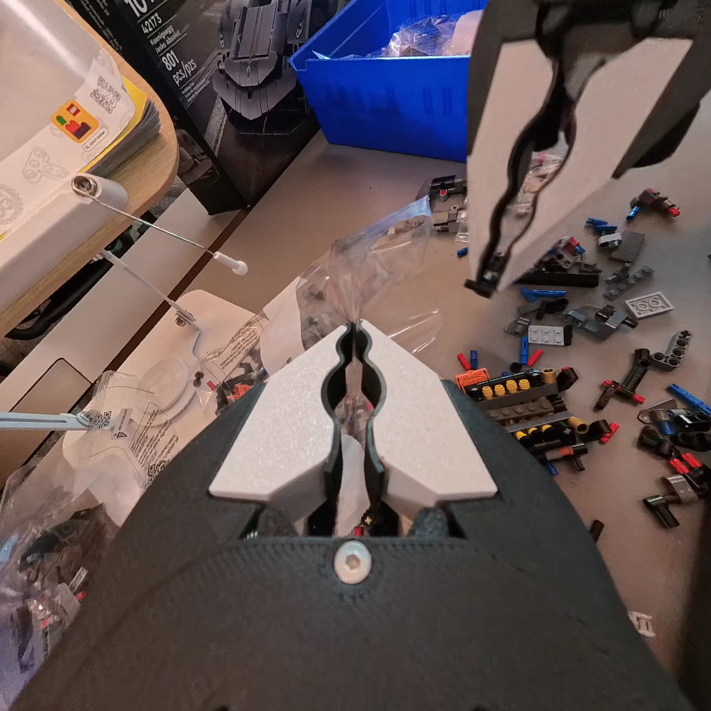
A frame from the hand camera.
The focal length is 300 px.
Guess how far the spot at pixel (696, 645) is from the lens. I need it in centimeters.
14.4
Does the camera see the spot at pixel (312, 505) at a greater distance than the spot at pixel (134, 386)?
No.
How far back from the lens is the spot at pixel (51, 549)? I need it in centimeters.
24.6
how far away is the spot at pixel (213, 110) from the camera in this shot
I need it in centimeters.
34.6
I want the one farther from the camera, the spot at pixel (458, 147) or the spot at pixel (671, 241).
spot at pixel (458, 147)
